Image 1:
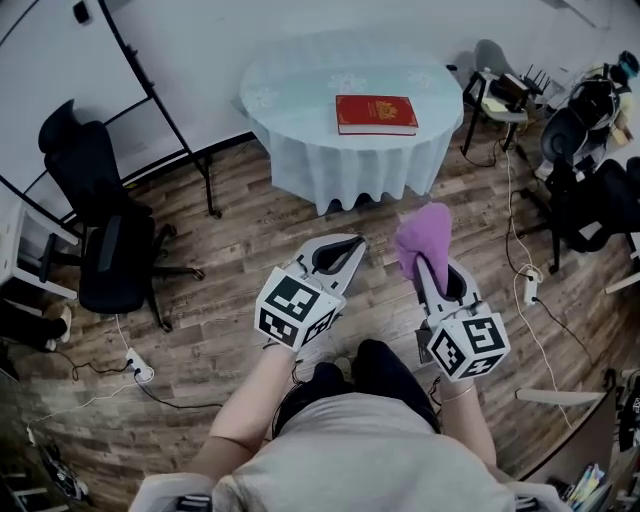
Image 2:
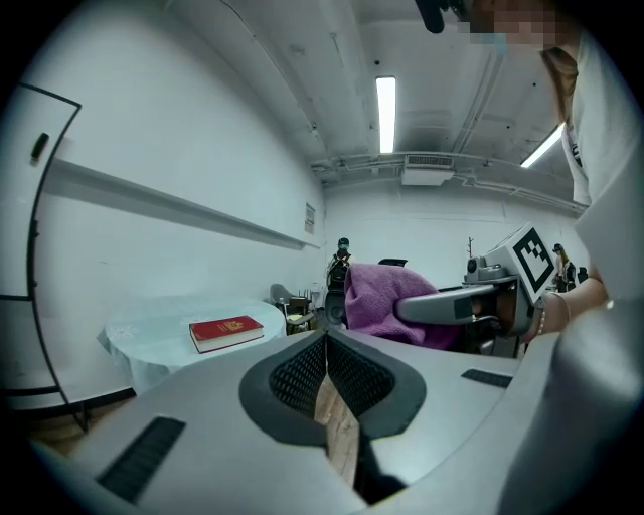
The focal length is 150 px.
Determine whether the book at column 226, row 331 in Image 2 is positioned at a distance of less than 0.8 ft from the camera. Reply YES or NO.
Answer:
NO
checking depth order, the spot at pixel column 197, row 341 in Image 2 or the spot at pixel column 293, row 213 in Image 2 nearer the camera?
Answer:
the spot at pixel column 197, row 341 in Image 2
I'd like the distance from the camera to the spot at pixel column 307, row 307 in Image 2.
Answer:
about 6.0 ft
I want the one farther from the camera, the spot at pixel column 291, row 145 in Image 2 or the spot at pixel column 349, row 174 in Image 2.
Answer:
the spot at pixel column 349, row 174 in Image 2
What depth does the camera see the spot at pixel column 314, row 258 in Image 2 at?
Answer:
about 10.6 ft
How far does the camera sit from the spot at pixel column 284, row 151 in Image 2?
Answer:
about 6.3 ft
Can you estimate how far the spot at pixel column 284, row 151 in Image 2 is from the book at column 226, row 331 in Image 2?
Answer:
about 7.7 ft
